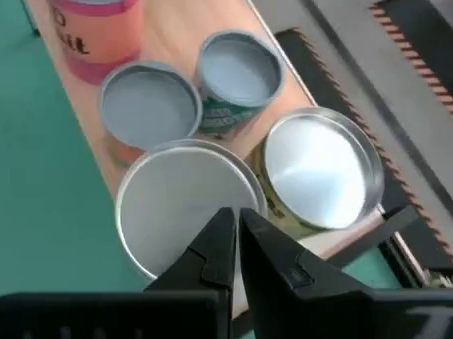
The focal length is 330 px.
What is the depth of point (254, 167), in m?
0.172
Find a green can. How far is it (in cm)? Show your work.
Position in the image: (239, 68)
Endpoints: (240, 31), (240, 125)
Apparent size = 125 − 31 = 94 px
Real size ≈ 6.9 cm
Depth = focal length × real size ÷ apparent size = 330 × 6.9 ÷ 94 = 24.2 cm
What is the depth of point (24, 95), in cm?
39.4
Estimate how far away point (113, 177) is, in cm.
23.5
